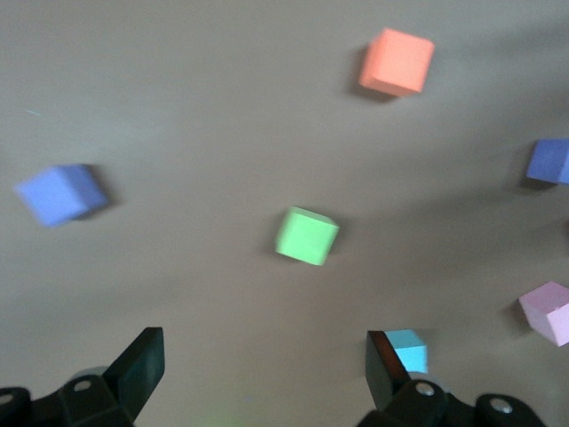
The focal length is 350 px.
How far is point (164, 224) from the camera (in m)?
0.514
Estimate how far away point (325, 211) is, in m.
0.523
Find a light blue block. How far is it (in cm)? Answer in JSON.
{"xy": [64, 193], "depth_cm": 43.9}
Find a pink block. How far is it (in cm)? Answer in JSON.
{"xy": [546, 304], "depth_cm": 53.8}
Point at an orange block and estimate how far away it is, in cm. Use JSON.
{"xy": [397, 60], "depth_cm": 42.5}
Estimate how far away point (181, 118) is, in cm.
48.4
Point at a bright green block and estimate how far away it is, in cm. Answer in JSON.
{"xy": [307, 235], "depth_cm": 46.4}
